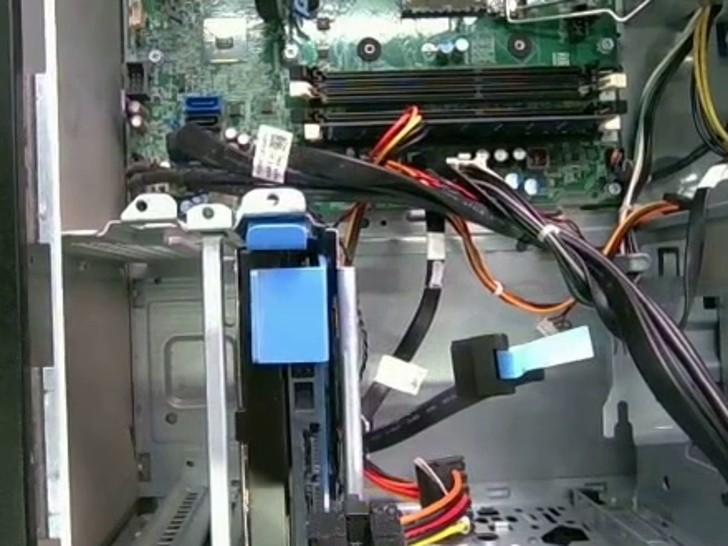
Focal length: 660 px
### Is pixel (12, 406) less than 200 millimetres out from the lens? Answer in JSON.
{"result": true}

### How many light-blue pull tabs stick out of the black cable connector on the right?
There is one light-blue pull tab.

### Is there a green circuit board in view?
Yes, at the top.

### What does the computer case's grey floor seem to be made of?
Metal

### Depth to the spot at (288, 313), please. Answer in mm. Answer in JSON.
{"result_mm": 179}

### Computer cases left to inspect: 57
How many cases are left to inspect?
There are 57 computer cases left to inspect.

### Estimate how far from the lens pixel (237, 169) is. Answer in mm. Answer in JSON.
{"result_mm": 254}

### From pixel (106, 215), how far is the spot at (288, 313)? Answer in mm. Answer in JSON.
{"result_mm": 138}

